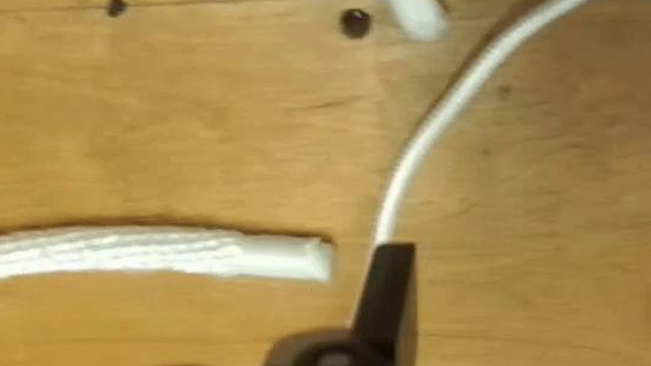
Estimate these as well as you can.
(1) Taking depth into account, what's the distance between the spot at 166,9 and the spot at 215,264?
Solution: around 3.4 inches
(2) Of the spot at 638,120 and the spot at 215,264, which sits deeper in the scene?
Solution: the spot at 215,264
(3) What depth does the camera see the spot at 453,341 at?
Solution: around 12.3 inches
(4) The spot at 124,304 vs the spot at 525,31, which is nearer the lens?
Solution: the spot at 525,31
